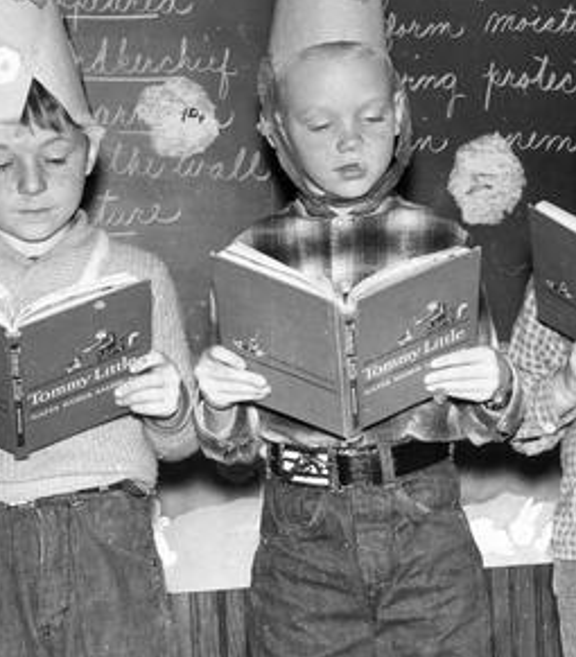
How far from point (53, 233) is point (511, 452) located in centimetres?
115

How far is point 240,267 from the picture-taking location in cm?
204

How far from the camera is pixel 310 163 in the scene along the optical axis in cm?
222

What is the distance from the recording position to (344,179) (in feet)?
7.21

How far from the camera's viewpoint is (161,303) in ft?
7.43

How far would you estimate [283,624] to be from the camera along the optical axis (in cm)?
219

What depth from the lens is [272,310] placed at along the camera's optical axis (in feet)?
6.73

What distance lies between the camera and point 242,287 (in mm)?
2059

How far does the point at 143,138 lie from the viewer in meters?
3.01

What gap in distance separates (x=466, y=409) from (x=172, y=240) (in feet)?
3.06

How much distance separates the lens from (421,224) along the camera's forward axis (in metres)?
2.24

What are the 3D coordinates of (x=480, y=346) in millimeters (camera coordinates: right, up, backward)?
(226, -21, -2148)

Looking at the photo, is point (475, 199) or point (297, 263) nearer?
point (297, 263)

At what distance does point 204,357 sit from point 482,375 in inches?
12.9

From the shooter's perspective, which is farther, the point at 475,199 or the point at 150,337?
the point at 475,199

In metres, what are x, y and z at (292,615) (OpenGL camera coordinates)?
(0.00, -0.35, -2.18)

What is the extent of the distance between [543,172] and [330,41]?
2.94 ft

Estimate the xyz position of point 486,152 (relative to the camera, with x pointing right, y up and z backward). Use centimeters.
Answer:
(33, 29, -307)

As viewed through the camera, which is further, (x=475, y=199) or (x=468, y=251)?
(x=475, y=199)

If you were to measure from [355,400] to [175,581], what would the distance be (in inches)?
43.3

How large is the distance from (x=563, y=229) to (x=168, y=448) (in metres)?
0.54
